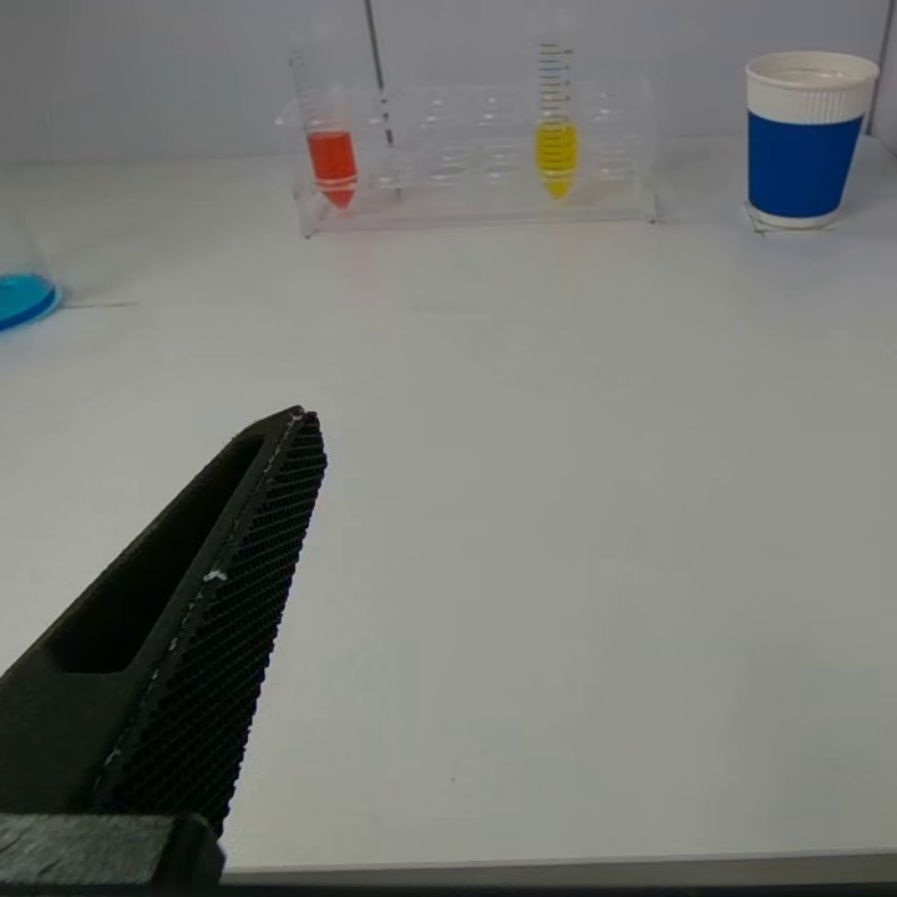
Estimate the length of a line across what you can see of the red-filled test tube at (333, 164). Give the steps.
Real span ≈ 4.9 cm
Edges: (328, 130), (341, 208)
Apparent span = √((341 - 328)² + (208 - 130)²) = 79 px
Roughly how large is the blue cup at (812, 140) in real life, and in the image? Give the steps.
Real span ≈ 10.8 cm
Edges: (812, 51), (812, 227)
Apparent span = 227 - 51 = 176 px
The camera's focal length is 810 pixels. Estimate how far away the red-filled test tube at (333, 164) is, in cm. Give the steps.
Depth = focal length · real span / apparent span = 810 · 4.9 / 79 = 50.2 cm
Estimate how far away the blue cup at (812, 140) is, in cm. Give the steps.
Depth = focal length · real span / apparent span = 810 · 10.8 / 176 = 49.7 cm
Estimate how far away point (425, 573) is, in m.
0.292
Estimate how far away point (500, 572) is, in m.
0.291
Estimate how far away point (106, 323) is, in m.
0.451
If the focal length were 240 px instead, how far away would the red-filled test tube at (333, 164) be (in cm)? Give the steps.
Depth = focal length · real span / apparent span = 240 · 4.9 / 79 = 14.9 cm
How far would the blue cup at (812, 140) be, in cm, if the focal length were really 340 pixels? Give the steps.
Depth = focal length · real span / apparent span = 340 · 10.8 / 176 = 20.9 cm
